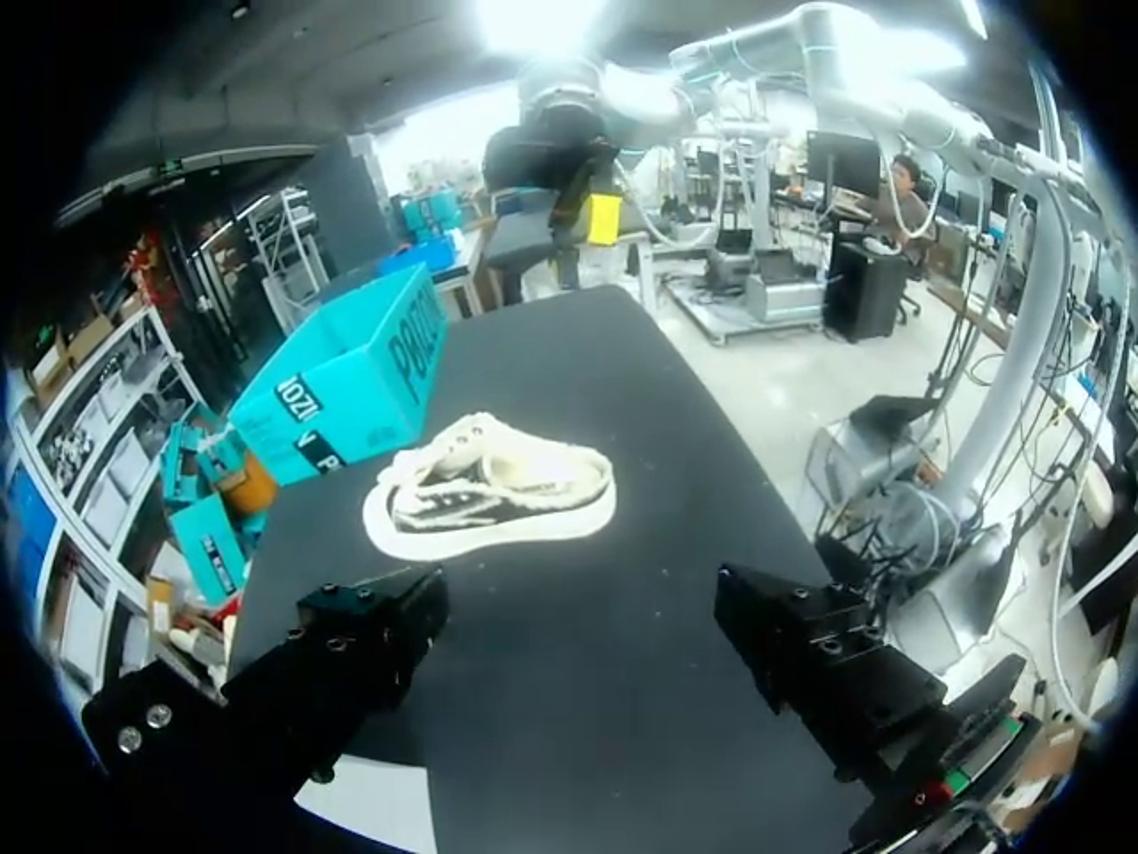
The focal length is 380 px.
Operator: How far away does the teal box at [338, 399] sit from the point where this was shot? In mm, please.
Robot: 406
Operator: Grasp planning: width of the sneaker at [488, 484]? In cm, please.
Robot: 12.1
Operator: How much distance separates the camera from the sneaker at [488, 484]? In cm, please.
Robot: 30.4
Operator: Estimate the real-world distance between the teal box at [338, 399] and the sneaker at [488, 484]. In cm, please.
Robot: 26.7
